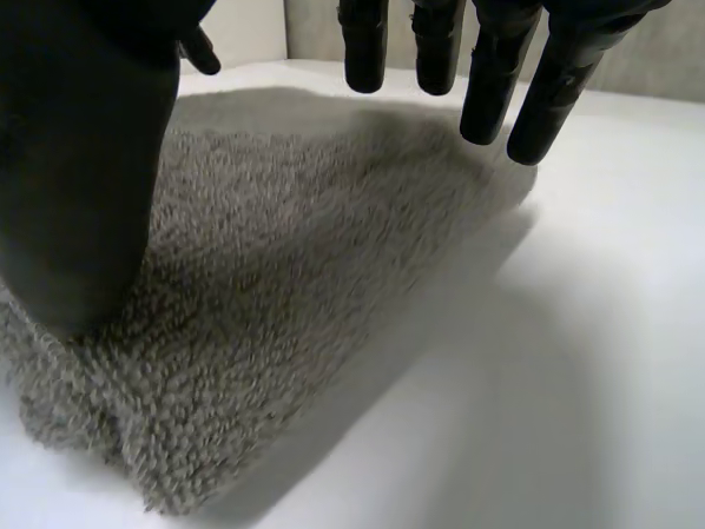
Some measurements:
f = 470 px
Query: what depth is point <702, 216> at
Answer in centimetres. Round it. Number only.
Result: 26
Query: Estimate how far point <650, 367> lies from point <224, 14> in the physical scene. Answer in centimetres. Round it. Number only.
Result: 84
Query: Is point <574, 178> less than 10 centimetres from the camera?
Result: No
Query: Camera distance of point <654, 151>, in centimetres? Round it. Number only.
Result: 37
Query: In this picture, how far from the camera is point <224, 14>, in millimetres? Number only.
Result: 780
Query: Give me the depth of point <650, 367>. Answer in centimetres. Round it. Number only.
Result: 16
